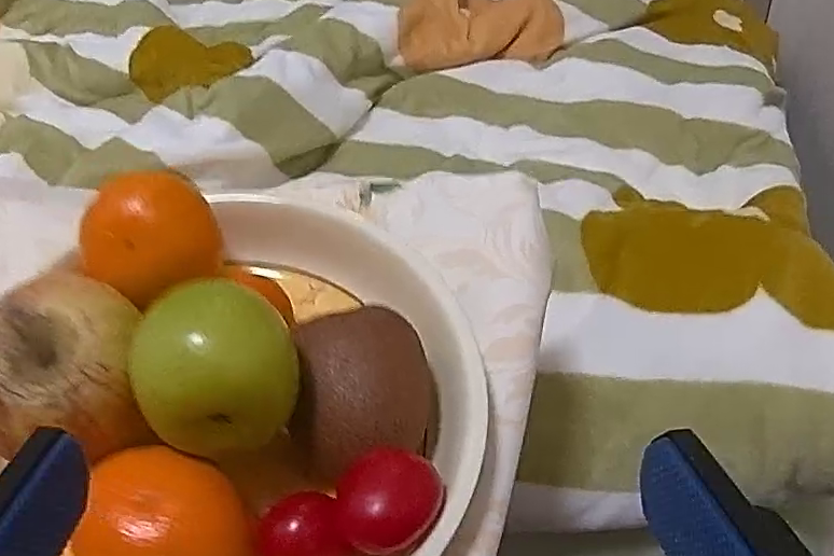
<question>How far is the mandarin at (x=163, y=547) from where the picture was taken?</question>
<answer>Its depth is about 167 mm.</answer>
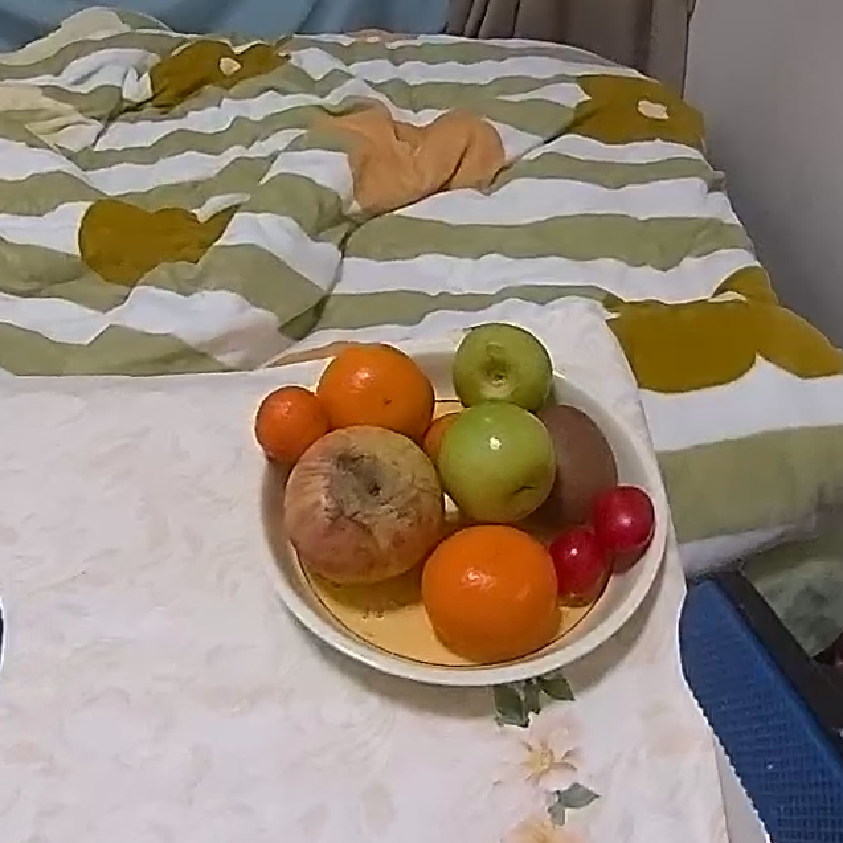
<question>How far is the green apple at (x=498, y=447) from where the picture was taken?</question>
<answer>Its depth is about 347 mm.</answer>
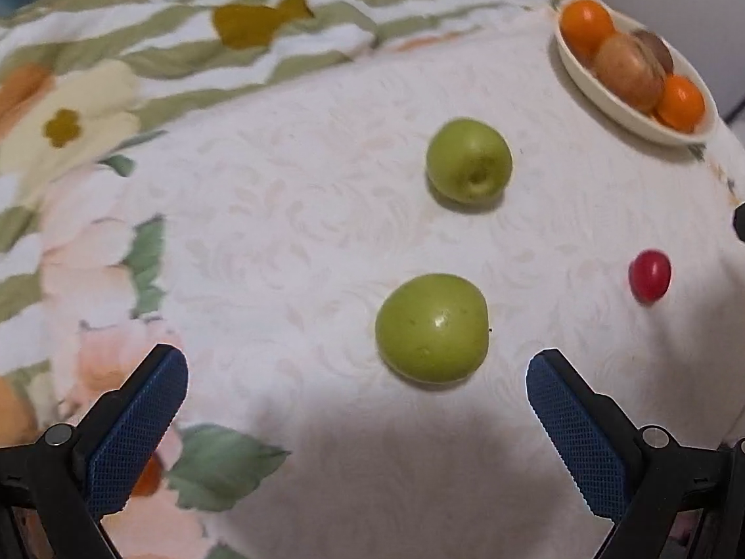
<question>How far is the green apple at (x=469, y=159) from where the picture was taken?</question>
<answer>Its depth is about 219 mm.</answer>
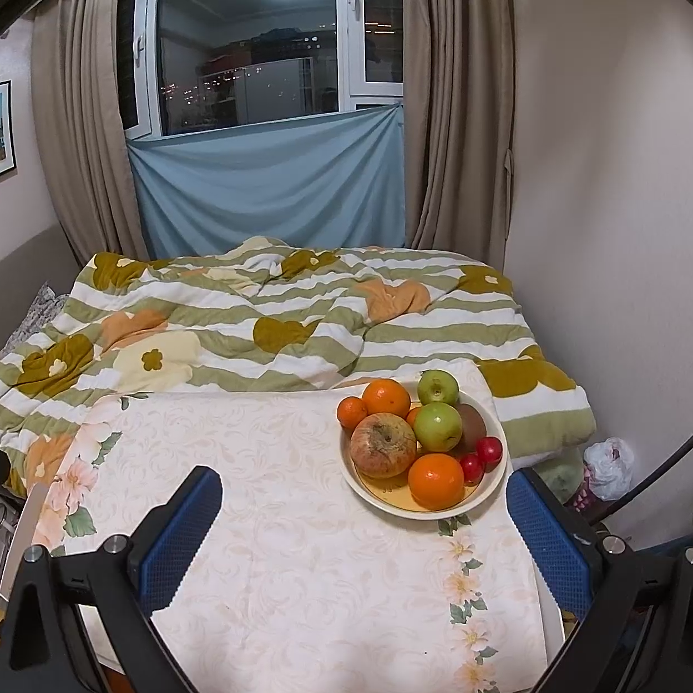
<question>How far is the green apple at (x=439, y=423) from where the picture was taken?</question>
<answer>Its depth is about 350 mm.</answer>
